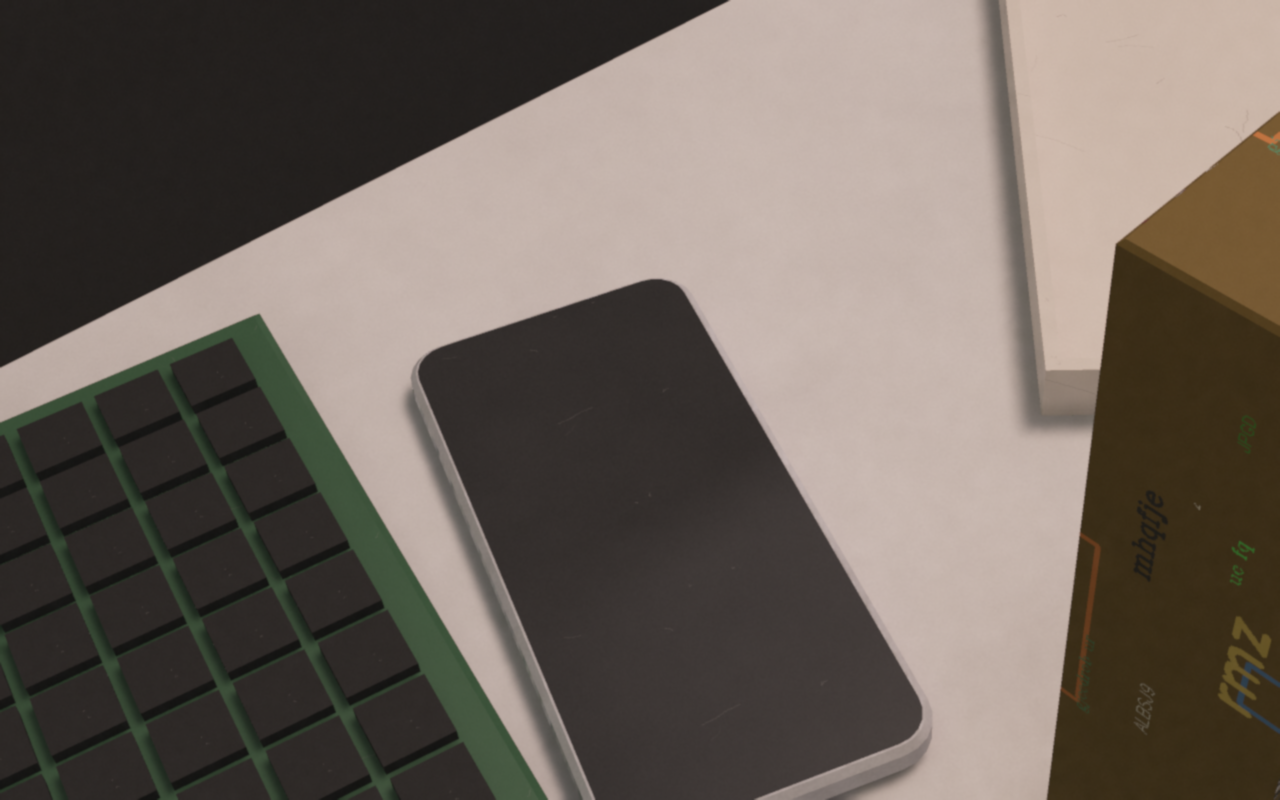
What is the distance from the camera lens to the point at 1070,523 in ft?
1.419

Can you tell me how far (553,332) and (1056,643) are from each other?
0.468 ft

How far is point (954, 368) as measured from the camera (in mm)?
467

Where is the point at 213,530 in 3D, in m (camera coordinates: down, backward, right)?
(0.029, -0.431, -0.094)

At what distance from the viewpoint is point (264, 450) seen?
44.5 centimetres

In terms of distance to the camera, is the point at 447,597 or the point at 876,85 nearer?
the point at 447,597

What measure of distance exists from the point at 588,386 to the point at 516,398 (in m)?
0.017

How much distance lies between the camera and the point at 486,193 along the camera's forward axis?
1.719 ft

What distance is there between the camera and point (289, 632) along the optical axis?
0.410 meters

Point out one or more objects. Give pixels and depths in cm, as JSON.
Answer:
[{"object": "phone", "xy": [664, 560], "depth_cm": 42.5}]

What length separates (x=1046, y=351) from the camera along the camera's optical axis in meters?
0.447

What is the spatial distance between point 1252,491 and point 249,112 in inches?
18.95

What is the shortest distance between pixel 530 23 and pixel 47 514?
0.333 metres

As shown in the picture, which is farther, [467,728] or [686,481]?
[686,481]

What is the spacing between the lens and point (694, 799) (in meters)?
0.384

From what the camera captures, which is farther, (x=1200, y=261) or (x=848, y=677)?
(x=848, y=677)

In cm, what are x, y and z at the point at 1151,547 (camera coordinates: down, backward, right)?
(2.0, -27.1, 7.1)

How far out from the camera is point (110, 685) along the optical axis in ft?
1.328
